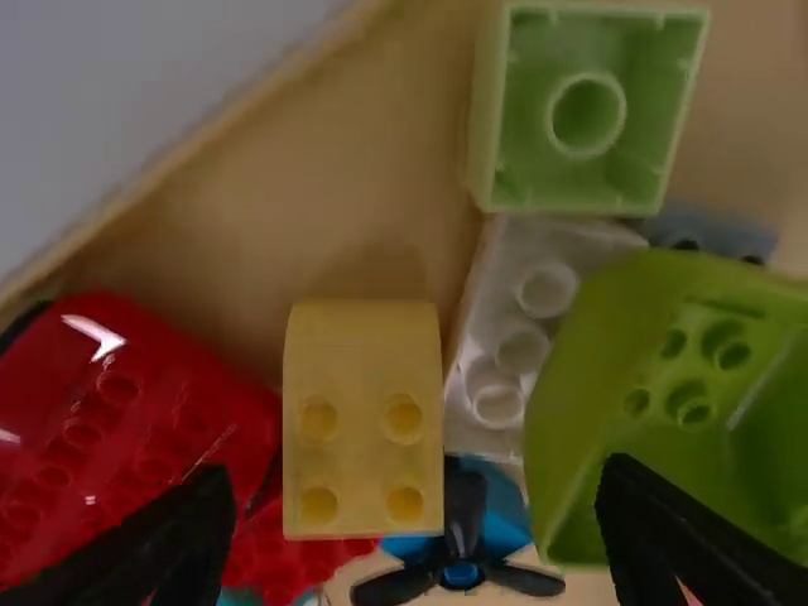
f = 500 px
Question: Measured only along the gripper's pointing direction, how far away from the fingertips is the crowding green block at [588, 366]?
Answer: 0.6 in or so.

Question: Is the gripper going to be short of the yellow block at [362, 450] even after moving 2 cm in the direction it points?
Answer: No

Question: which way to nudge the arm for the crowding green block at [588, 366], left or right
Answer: Pretty sure it's right.

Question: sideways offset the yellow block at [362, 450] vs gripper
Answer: Around 0.4 in left.

